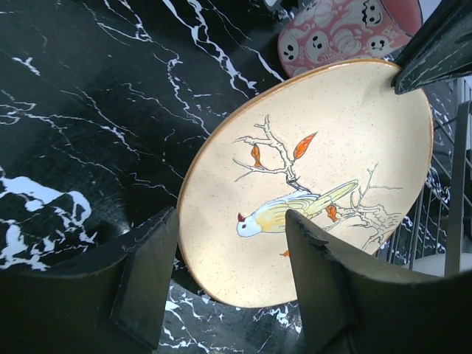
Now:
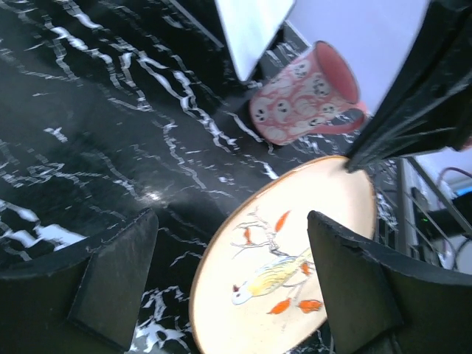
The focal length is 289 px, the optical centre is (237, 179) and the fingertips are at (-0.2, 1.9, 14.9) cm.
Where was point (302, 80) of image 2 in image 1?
[346, 3]
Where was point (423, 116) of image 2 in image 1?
out of view
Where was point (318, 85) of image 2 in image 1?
[368, 9]
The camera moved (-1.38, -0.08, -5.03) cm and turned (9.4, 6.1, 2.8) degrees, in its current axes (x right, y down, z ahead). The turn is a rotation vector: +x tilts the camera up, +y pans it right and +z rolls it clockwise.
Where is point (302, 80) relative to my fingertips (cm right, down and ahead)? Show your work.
Match in image 1: (346, 3)
Lens distortion: too large to triangulate
Estimated depth ≈ 32.6 cm
Right of the camera ≈ 7.5 cm
Down from the camera ≈ -11.3 cm
Offset = (right, down, depth) − fingertips = (7.5, -11.3, 32.6) − (-0.2, 1.9, 14.9) = (7.7, -13.2, 17.7) cm
Between the fingers? no
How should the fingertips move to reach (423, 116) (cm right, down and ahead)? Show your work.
Match in image 1: out of view, so can't triangulate
Estimated depth ≈ 20.4 cm
Right of the camera ≈ 13.4 cm
Down from the camera ≈ -4.6 cm
Offset = (right, down, depth) − fingertips = (13.4, -4.6, 20.4) − (-0.2, 1.9, 14.9) = (13.6, -6.5, 5.5) cm
Between the fingers? no
